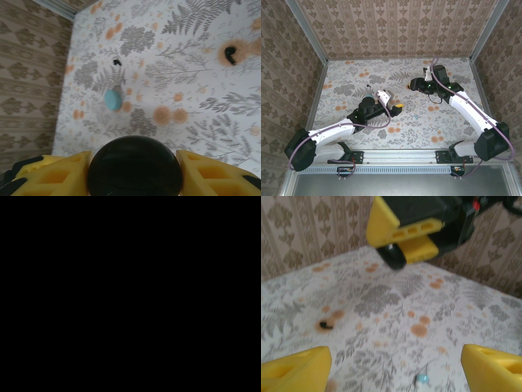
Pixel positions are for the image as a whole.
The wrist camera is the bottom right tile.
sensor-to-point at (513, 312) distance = 47.1cm.
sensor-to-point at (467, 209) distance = 12.7cm.
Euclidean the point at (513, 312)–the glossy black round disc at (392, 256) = 49.5cm.
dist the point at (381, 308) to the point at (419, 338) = 13.2cm.
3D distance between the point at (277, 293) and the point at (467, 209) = 49.1cm.
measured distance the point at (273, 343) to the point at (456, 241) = 37.6cm.
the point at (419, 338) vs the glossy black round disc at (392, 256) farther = The point at (419, 338).
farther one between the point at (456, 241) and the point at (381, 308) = The point at (381, 308).
